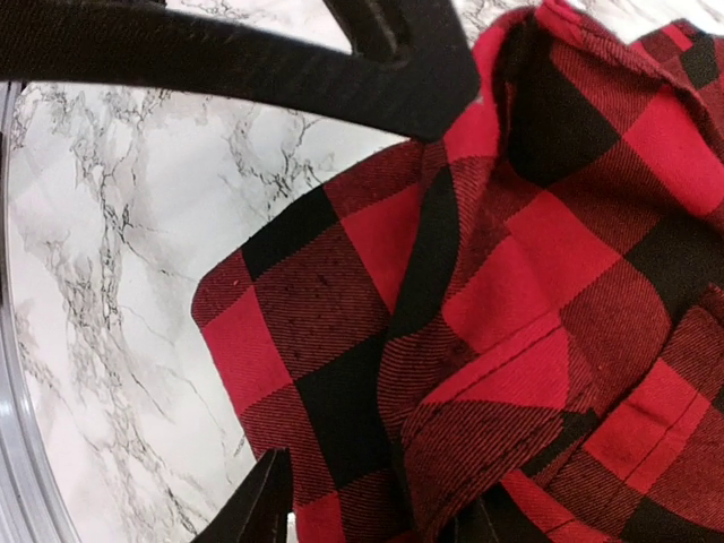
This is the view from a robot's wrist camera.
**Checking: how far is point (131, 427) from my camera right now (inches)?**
5.8 in

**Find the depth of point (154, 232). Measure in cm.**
18.1 cm

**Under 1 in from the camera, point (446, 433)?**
no

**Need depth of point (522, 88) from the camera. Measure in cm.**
10.4 cm

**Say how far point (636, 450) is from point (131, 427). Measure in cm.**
19.9 cm

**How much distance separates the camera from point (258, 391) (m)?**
0.125 m

